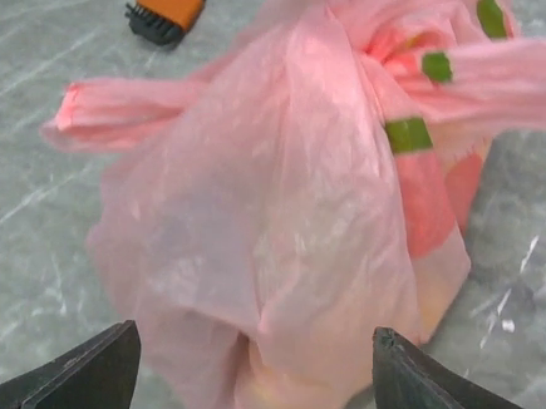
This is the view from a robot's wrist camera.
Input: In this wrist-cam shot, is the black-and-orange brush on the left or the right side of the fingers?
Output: left
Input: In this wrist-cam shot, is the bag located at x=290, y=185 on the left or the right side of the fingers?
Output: right
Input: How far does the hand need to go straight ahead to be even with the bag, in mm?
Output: 81
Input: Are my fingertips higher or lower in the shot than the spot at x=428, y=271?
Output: lower
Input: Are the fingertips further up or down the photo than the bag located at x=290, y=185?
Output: down
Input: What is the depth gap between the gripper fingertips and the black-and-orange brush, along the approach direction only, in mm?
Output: 346
